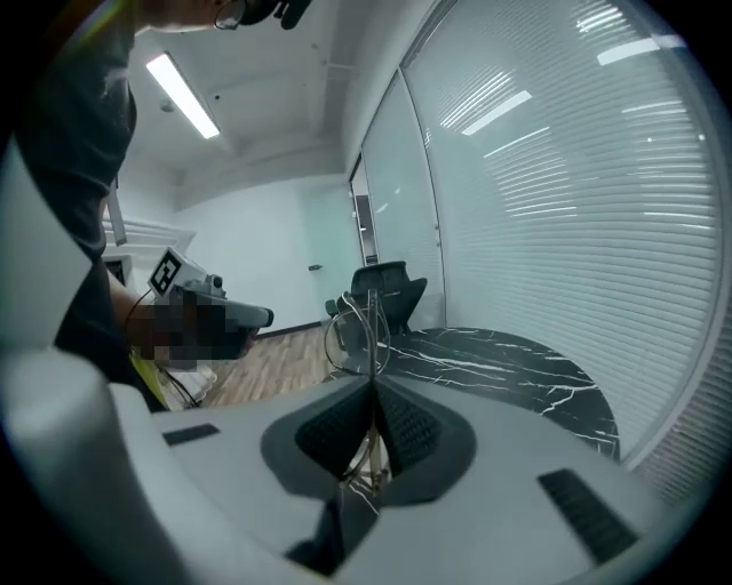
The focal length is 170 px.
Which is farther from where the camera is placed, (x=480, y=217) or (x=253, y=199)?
(x=253, y=199)

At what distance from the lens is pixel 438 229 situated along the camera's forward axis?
896 mm

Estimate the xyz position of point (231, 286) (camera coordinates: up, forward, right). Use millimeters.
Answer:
(54, 2288, -2144)

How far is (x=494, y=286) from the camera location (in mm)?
620

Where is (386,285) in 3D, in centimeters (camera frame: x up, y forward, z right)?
(2.3, 84.2, 8.4)

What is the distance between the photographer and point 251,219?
227.7 centimetres

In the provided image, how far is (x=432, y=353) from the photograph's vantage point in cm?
56.0

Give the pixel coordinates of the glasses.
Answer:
(363,326)

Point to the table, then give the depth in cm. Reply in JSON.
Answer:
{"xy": [504, 365], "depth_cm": 41.2}

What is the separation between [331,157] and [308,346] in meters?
3.035

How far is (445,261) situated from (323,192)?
96.81 inches

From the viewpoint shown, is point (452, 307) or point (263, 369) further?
point (263, 369)

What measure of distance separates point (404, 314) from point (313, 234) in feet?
6.983

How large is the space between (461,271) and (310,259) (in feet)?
7.538

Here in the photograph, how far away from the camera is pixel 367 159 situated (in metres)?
1.637

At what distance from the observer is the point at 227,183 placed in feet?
6.811

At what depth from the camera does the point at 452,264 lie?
0.850 metres

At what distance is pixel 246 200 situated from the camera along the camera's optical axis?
221.6 centimetres

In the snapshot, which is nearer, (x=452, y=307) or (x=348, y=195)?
(x=452, y=307)
